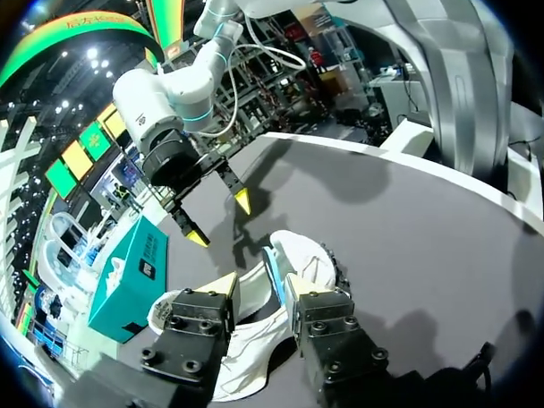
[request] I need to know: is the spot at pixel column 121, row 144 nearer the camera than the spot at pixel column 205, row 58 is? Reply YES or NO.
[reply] NO
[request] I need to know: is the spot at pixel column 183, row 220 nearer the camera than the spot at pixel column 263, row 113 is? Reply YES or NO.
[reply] YES
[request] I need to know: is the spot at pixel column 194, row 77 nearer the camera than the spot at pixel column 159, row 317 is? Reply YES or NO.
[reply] NO
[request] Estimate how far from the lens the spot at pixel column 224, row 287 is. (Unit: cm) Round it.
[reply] 9
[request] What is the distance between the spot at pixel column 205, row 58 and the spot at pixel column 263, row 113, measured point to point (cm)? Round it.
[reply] 215
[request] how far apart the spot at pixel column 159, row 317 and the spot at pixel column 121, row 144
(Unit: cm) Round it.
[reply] 243
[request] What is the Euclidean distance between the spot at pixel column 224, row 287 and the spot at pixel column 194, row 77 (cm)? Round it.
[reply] 42
